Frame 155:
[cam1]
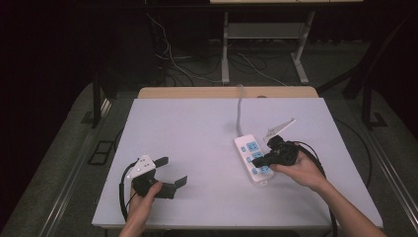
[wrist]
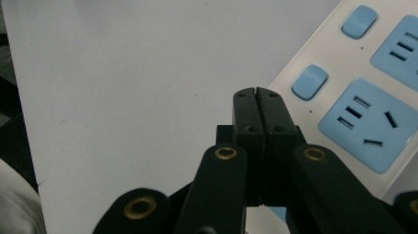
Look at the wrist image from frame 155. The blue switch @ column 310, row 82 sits 0.13 meters from the camera.
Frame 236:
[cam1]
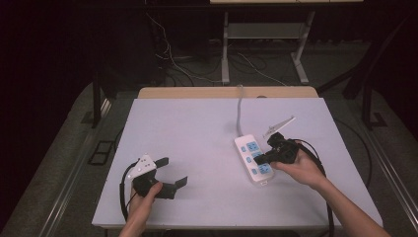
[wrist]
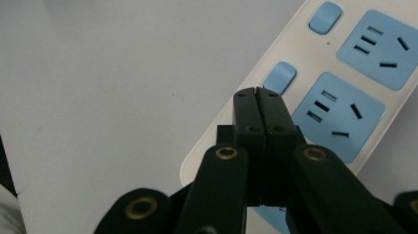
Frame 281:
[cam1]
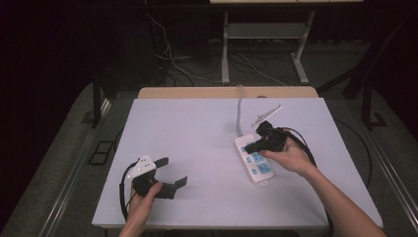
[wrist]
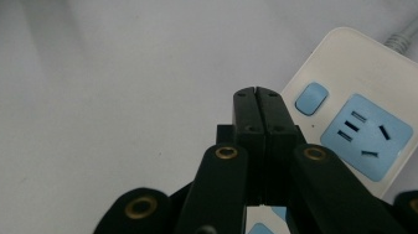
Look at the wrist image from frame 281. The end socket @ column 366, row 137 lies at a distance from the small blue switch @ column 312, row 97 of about 0.03 meters.
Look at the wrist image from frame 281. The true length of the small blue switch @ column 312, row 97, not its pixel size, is 0.02 meters.
